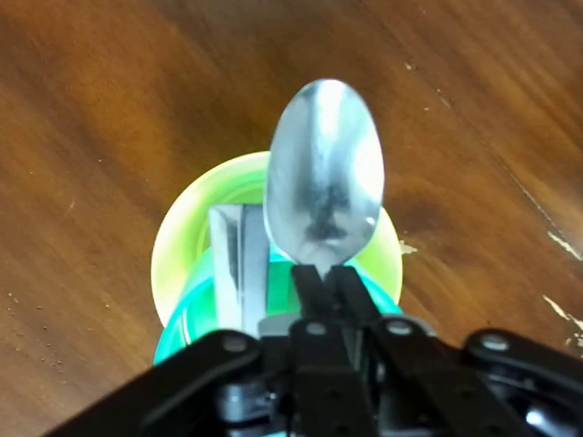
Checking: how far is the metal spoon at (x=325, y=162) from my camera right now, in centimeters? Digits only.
16.5
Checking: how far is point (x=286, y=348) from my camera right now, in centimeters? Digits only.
12.4
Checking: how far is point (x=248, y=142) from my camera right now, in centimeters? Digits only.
31.4
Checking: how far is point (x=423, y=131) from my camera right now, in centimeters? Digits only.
32.2
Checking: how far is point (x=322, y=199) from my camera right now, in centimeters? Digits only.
16.7
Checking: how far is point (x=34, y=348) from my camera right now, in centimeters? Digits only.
32.2
